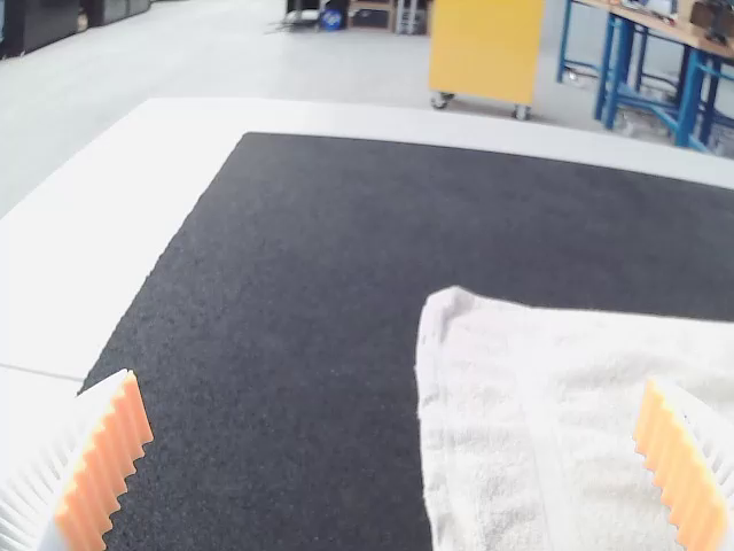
Between pixel (407, 121) and pixel (383, 239), how far is it? Answer in mm. Just the number.
431

Say whether pixel (613, 293) is located less than 990 millimeters from the camera that shot this. (Y/N)
Y

Estimate depth: pixel (320, 75). Answer in mm. Just the number.
4578

